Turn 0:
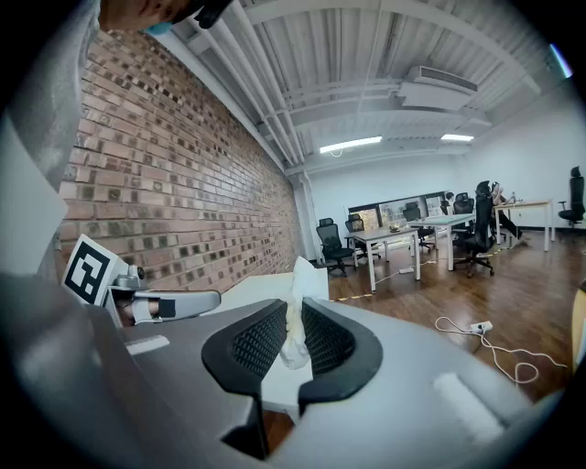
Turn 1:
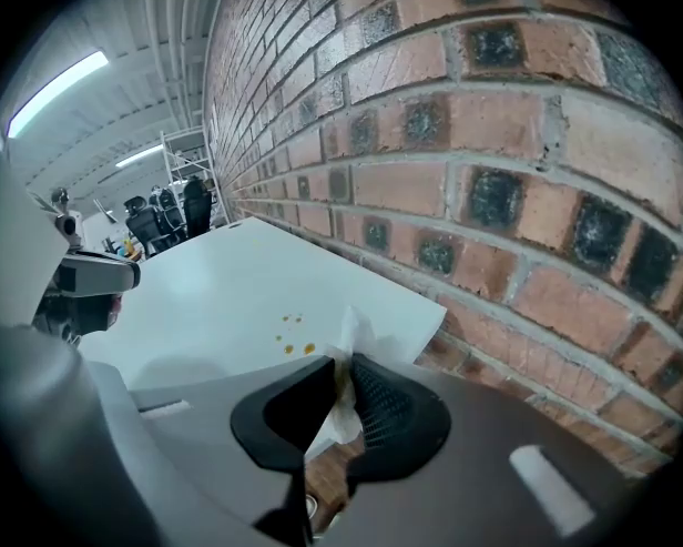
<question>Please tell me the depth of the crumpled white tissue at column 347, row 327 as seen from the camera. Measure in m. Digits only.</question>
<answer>0.12</answer>
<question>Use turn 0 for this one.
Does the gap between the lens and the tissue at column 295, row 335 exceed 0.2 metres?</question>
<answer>No</answer>
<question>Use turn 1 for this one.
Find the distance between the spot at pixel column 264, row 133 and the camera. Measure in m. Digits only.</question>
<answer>0.32</answer>
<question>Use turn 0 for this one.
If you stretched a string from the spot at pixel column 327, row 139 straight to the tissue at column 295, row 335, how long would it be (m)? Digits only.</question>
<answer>3.51</answer>
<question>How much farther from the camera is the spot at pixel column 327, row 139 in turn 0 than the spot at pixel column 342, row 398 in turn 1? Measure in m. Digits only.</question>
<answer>2.67</answer>
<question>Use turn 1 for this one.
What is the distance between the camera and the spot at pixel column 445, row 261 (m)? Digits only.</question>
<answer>0.14</answer>
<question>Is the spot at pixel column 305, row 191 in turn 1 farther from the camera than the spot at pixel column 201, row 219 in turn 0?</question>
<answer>No</answer>
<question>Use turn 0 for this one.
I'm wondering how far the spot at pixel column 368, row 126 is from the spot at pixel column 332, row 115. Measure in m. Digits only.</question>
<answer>1.21</answer>
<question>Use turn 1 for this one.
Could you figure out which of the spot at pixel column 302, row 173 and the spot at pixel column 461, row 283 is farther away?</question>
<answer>spot at pixel column 302, row 173</answer>
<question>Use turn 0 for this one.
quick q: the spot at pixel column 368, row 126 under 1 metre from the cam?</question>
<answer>No</answer>
